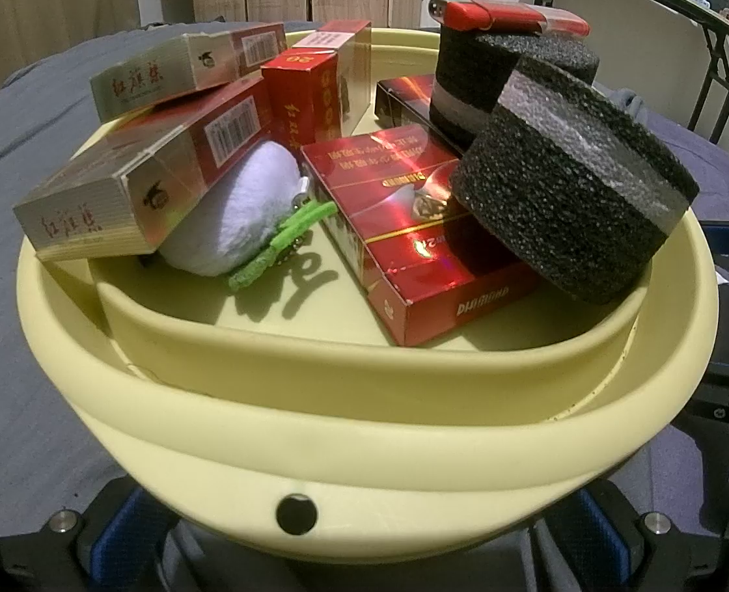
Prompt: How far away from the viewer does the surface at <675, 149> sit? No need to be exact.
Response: ~244mm

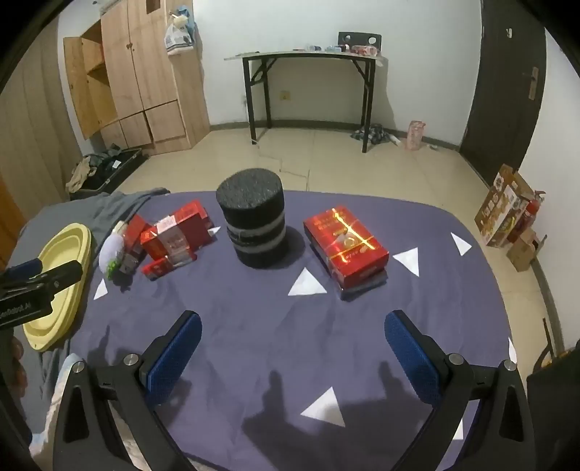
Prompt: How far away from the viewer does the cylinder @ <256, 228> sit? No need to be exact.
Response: ~241mm

